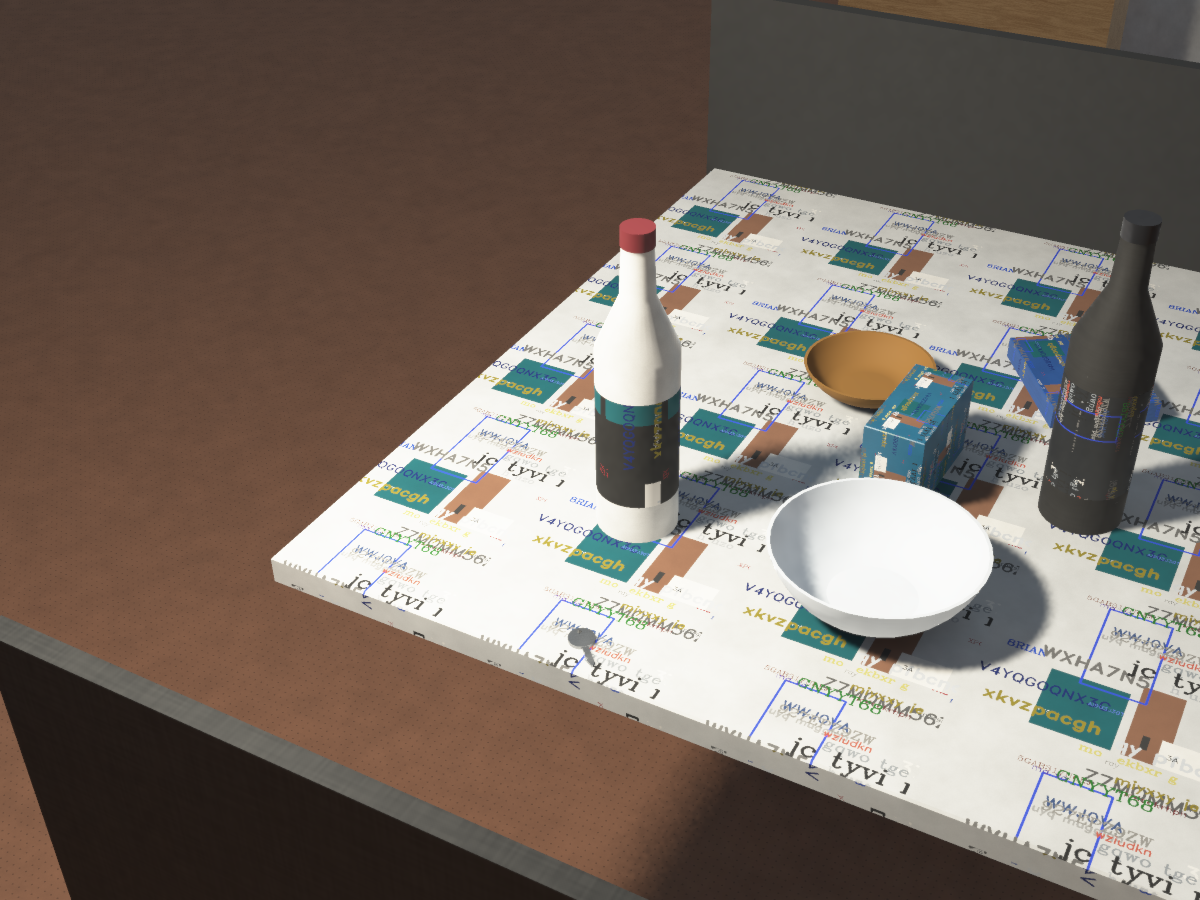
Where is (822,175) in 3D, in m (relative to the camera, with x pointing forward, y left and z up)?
(1.943, -0.289, 0.357)

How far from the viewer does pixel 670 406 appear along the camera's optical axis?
129.2 cm

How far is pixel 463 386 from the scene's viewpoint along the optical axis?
3241 millimetres

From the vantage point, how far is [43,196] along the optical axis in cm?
404.1

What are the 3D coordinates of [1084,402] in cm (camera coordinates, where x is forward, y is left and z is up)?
(129.4, -41.9, 4.1)

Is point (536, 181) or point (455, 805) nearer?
point (455, 805)

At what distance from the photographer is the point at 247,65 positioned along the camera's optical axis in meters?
4.810

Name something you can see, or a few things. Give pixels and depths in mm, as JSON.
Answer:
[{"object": "box", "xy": [918, 429], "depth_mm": 1363}]

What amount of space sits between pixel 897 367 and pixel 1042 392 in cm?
15.2

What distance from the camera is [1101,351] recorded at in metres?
1.262

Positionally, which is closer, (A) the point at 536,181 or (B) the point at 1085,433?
(B) the point at 1085,433

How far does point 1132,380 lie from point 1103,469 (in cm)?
9.3

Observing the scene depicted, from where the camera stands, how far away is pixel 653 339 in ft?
4.115

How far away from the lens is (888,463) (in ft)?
4.516

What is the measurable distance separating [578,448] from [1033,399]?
0.475 metres

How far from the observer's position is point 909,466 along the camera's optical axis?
1365 millimetres

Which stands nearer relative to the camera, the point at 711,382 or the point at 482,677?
the point at 711,382

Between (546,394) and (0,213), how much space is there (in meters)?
2.896
